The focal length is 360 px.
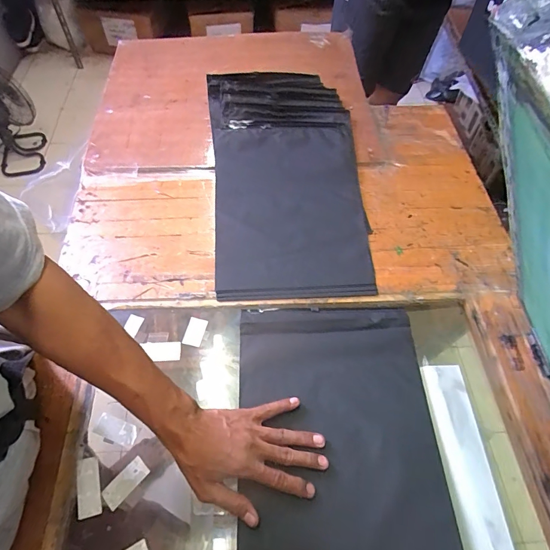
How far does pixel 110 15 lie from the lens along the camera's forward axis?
182.6 centimetres

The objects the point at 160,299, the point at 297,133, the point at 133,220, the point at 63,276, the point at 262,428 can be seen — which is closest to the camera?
the point at 63,276

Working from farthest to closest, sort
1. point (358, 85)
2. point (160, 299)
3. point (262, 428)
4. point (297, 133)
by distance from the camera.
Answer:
point (358, 85) > point (297, 133) > point (160, 299) > point (262, 428)

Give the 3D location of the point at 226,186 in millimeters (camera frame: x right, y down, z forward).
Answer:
(-87, -159, 654)

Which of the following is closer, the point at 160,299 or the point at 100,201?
the point at 160,299

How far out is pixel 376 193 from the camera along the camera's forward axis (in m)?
0.668

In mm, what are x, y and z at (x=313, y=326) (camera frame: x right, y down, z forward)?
(56, 75, 533)

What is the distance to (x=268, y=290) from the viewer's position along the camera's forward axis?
56.2 centimetres

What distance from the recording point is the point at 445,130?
771 millimetres

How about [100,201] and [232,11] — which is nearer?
[100,201]

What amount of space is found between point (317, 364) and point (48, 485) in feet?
1.181

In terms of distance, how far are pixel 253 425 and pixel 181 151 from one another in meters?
0.521

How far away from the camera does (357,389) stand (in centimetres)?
48.6

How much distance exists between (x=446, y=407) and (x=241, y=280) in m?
0.342

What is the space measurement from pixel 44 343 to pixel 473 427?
20.97 inches

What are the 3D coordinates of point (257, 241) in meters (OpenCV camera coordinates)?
(-0.029, -0.055, 0.605)

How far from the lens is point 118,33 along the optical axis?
187.4 centimetres

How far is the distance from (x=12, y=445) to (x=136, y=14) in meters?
2.124

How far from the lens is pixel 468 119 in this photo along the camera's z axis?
6.336ft

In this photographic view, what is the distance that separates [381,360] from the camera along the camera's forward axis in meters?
0.505

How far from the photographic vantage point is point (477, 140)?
176.8 cm

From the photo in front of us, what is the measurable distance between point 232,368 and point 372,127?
22.34 inches
